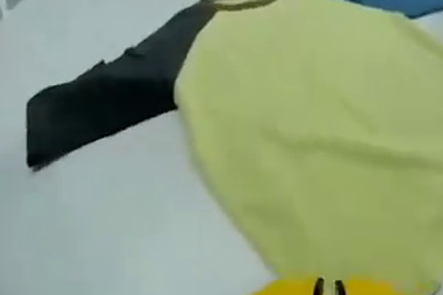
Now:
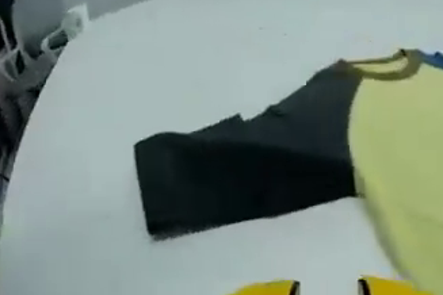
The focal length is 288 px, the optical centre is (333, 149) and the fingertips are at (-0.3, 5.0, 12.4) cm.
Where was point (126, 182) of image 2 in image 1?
[19, 132]
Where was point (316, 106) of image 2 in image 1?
[166, 41]
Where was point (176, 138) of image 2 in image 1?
[55, 89]
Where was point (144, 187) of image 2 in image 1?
[29, 133]
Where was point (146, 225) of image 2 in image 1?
[27, 160]
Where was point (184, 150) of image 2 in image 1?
[58, 97]
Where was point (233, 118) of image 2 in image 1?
[98, 64]
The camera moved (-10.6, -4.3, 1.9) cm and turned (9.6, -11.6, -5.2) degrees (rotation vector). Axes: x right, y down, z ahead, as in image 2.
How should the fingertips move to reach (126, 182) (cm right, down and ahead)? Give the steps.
In image 1: (19, 132)
Lens distortion: too large to triangulate
Depth ≈ 21.9 cm
Right of the camera ≈ -19.5 cm
Down from the camera ≈ 3.1 cm
From the fingertips = (right, down, depth) - fingertips = (-19.5, 3.1, 21.9) - (-0.3, 5.0, 12.4) = (-19.2, -1.9, 9.5) cm
Between the fingers? no
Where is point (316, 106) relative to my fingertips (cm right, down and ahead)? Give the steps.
In image 1: (166, 41)
Lens distortion: too large to triangulate
Depth ≈ 31.3 cm
Right of the camera = (x - centre x) × depth / focal length = (316 - 333) × 31.3 / 288 = -1.8 cm
Down from the camera = (y - centre y) × depth / focal length = (106 - 149) × 31.3 / 288 = -4.7 cm
From the fingertips = (right, down, depth) - fingertips = (-1.8, -4.7, 31.3) - (-0.3, 5.0, 12.4) = (-1.5, -9.7, 18.9) cm
Between the fingers? no
